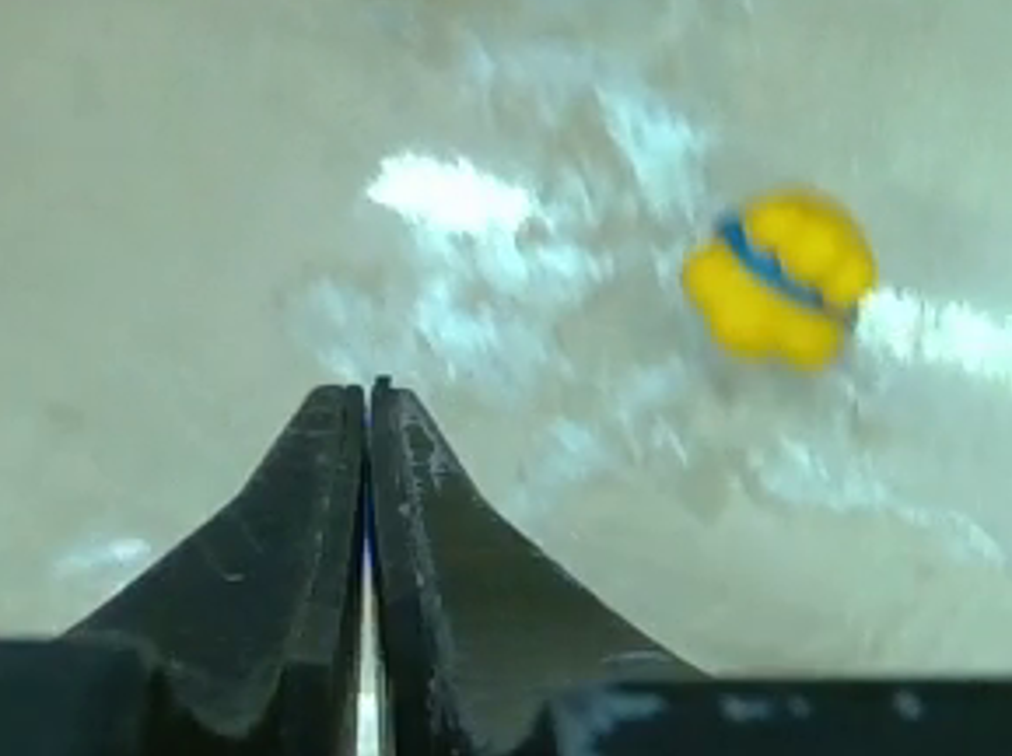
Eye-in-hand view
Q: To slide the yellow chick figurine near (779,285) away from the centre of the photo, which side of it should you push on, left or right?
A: left
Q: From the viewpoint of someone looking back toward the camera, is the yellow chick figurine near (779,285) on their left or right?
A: left
